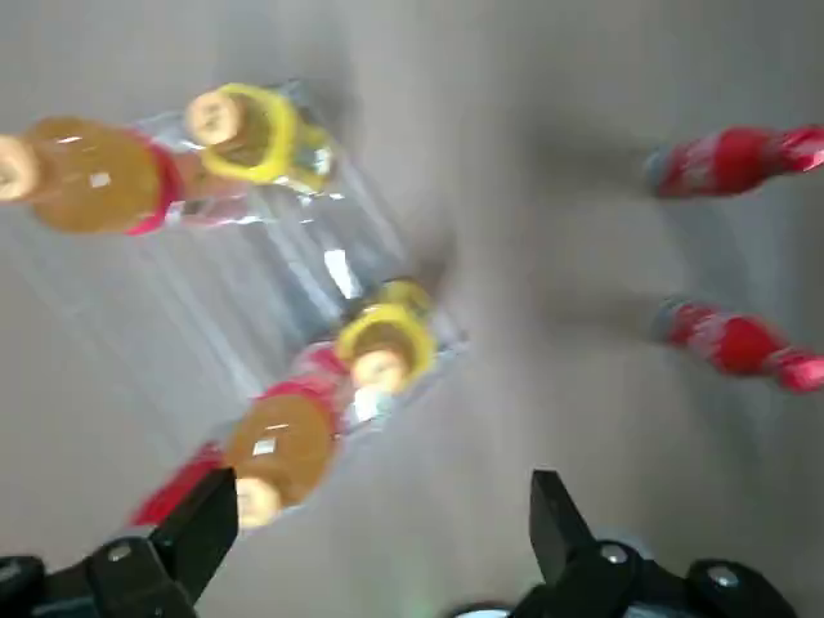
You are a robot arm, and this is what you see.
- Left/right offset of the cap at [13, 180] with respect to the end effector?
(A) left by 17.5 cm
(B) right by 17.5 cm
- A
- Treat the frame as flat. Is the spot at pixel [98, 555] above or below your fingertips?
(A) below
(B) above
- A
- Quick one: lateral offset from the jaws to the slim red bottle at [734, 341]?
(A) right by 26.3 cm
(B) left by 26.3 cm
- A
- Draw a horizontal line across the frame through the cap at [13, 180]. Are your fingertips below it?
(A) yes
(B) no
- A
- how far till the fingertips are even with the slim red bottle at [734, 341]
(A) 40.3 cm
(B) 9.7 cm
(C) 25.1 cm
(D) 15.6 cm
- C
